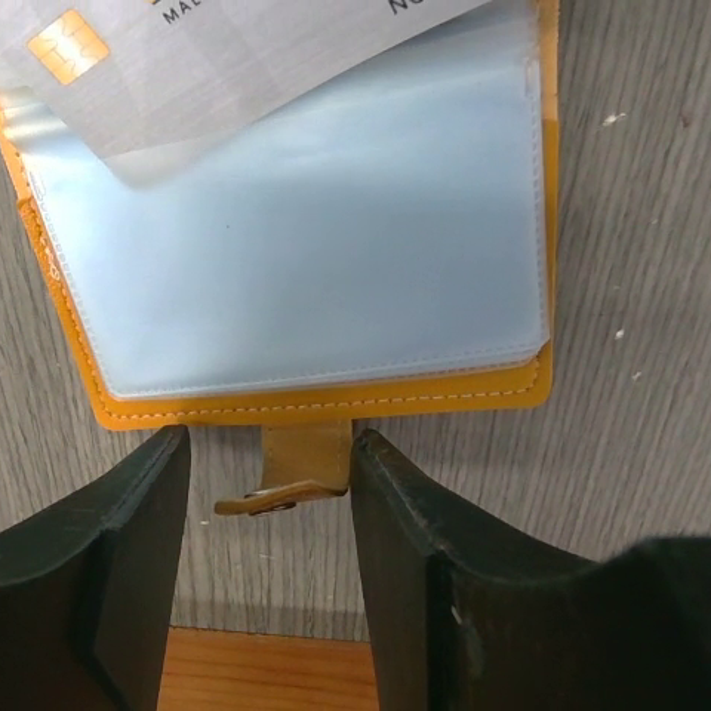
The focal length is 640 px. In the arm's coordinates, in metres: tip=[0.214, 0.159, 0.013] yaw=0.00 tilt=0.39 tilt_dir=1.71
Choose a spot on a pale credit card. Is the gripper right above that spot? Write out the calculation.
Pale credit card: pixel (162, 73)
Spot straight below the gripper: (265, 440)
Gap right in the picture: about -0.015 m
Gap up in the picture: about 0.080 m
Picture right, in the arm's axes = (cos(yaw), sin(yaw)) = (cos(0.00), sin(0.00)) = (1.000, 0.000)
Picture up, in the arm's axes = (-sin(yaw), cos(yaw)) = (0.000, 1.000)
Move = gap right * picture right + gap up * picture up = -0.015 * (1.000, 0.000) + 0.080 * (0.000, 1.000) = (-0.015, 0.080) m
Goal = tip + move = (0.214, 0.159) + (-0.015, 0.080) = (0.199, 0.239) m
Length of the move = sqrt((-0.015)^2 + 0.080^2) = 0.081 m
Lined up (within 0.02 m)? 0.081 >= 0.02, so no
